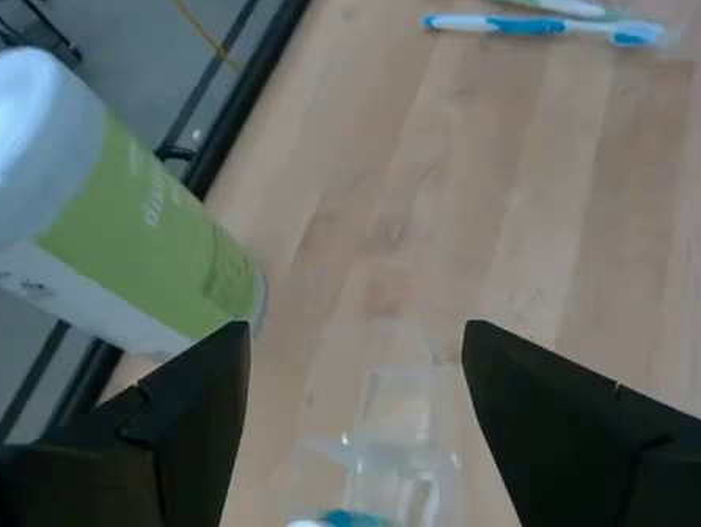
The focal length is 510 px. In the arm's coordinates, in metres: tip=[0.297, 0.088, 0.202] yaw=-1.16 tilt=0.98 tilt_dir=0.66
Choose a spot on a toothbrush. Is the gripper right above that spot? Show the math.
Toothbrush: pixel (629, 32)
Where the gripper would land: (464, 487)
Gap right in the image ≈ 0.166 m
Gap up in the image ≈ 0.282 m
Image right, in the arm's axes = (cos(yaw), sin(yaw)) = (cos(-1.16), sin(-1.16)) = (0.399, -0.917)
Image up, in the arm's axes = (-sin(yaw), cos(yaw)) = (0.917, 0.399)
Move = gap right · image right + gap up · image up = 0.166 · (0.399, -0.917) + 0.282 · (0.917, 0.399) = (0.325, -0.040) m
Target = tip + move = (0.297, 0.088) + (0.325, -0.040) = (0.622, 0.048) m
Length of the move = √(0.325² + (-0.040)²) = 0.327 m
Lined up (within 0.02 m)? 0.327 ≥ 0.02, so no
